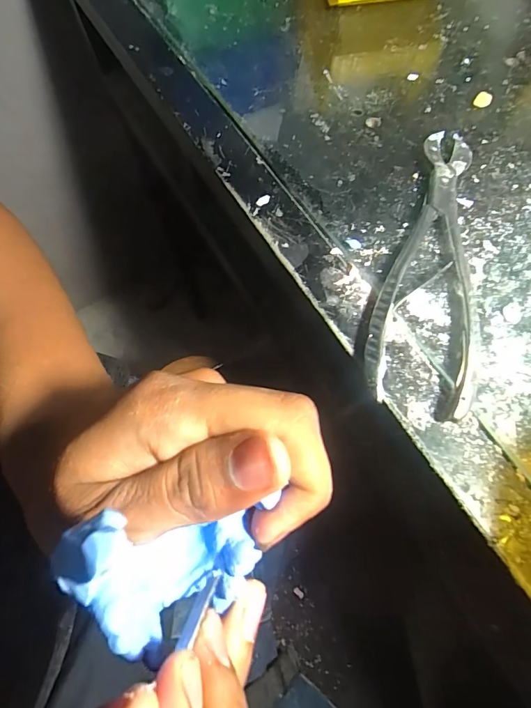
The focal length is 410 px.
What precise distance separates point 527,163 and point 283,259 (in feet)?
0.594

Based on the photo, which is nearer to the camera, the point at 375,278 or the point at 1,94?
the point at 375,278

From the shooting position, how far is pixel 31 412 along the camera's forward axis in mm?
186

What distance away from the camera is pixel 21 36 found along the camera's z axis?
0.577 meters

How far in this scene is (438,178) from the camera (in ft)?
0.853

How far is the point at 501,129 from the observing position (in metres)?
0.286

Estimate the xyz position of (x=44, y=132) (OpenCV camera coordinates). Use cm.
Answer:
(-36.2, -36.2, 66.6)

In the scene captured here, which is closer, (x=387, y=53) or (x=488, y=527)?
(x=488, y=527)

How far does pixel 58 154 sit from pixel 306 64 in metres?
0.547

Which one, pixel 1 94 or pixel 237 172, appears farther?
pixel 1 94

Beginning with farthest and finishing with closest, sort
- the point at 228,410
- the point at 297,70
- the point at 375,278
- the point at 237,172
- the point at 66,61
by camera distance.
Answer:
1. the point at 66,61
2. the point at 297,70
3. the point at 237,172
4. the point at 375,278
5. the point at 228,410

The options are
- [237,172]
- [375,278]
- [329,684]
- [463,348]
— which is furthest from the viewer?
[329,684]

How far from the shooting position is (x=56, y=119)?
65.8cm

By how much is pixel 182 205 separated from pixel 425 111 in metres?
0.553

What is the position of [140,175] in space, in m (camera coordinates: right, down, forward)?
(-0.222, -0.317, 0.722)

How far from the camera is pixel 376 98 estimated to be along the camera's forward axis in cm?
30.0

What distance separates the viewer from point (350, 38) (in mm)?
331

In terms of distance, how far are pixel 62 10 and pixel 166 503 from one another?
2.338ft

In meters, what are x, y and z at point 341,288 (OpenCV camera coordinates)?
(0.045, -0.039, 0.245)

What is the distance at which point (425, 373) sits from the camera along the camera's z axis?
22.3 cm

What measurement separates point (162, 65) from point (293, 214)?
186 mm

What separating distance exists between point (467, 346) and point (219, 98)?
25.6 cm

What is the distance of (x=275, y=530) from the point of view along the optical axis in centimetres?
12.6
